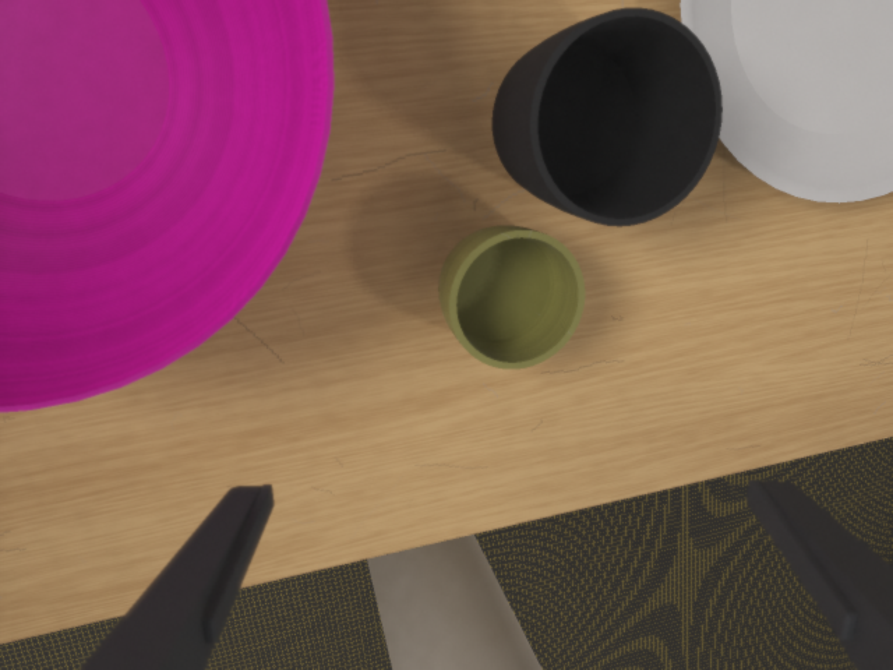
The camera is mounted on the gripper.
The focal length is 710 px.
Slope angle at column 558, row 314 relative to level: 87°
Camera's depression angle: 69°
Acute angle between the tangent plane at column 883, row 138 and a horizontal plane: 20°
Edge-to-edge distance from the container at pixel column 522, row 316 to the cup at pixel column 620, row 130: 0.3 inches
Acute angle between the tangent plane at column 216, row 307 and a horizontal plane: 80°
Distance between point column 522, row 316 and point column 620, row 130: 2.7 inches
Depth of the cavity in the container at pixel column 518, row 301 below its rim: 0.8 inches
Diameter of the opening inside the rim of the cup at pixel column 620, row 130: 2.0 inches
